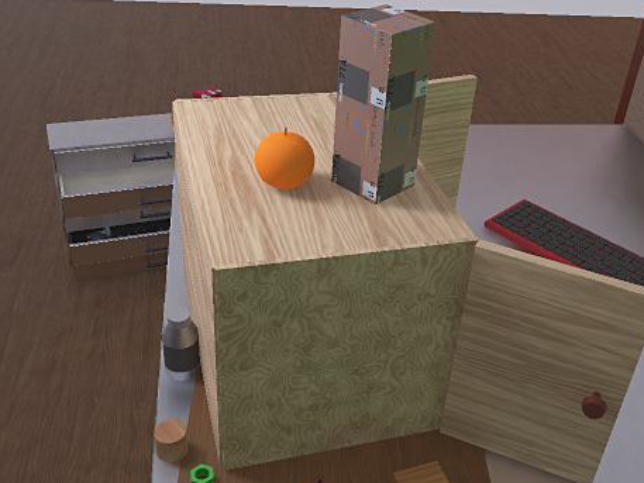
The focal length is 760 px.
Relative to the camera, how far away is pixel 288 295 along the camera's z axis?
804mm

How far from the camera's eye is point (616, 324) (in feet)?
2.598

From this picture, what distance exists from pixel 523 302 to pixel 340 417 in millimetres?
270

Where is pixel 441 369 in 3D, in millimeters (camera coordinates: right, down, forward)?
(148, 158, 932)

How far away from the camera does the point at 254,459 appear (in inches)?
36.83

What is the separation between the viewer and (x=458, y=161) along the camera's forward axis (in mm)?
1308

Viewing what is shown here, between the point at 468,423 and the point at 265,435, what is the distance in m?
0.256

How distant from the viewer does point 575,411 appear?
874mm

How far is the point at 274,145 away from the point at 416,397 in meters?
0.360

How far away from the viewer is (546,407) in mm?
890

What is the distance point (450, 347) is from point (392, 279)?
0.472ft

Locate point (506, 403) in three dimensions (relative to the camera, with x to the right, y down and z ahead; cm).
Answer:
(22.5, 19.7, 91.3)

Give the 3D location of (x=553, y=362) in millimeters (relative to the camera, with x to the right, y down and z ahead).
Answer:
(264, 139, 853)

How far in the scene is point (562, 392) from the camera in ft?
2.847

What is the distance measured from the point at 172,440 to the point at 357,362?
241 millimetres

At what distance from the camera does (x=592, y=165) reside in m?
1.643

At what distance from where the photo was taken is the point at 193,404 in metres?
1.018

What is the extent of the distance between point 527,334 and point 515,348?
0.090 ft
